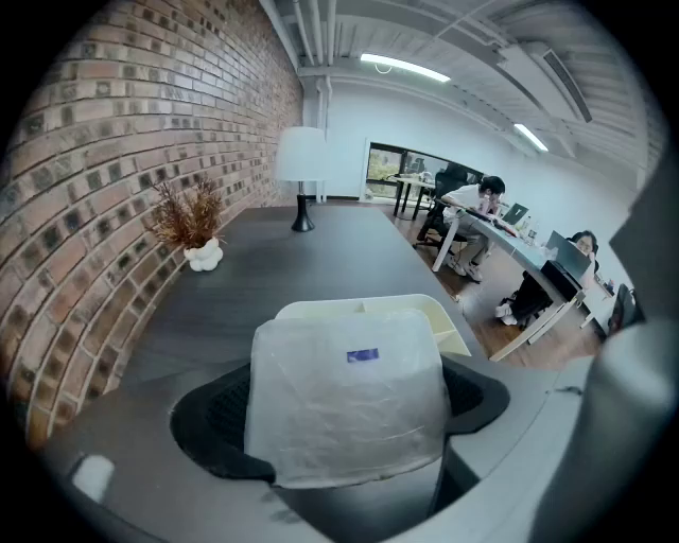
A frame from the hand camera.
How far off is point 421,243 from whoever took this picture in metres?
Close to 1.881 metres.
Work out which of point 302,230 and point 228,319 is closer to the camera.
The closer one is point 228,319.
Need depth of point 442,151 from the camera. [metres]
The depth is 2.500 metres.
